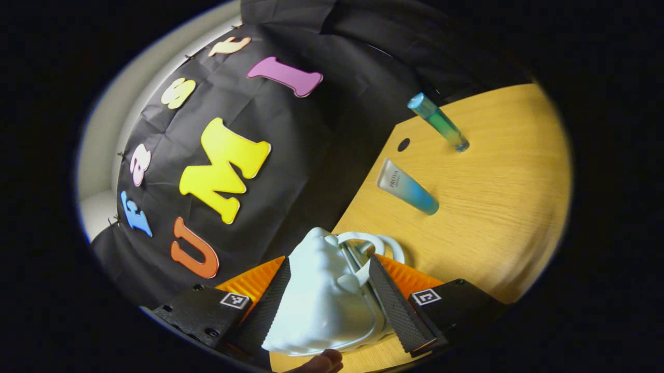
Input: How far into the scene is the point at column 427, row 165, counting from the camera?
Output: Its depth is about 0.349 m.
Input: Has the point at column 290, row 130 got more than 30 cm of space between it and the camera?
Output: Yes.
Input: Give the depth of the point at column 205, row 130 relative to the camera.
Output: That's 0.439 m.
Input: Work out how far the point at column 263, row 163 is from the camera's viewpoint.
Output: The depth is 0.490 m.
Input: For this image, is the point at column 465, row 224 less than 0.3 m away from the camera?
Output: Yes.
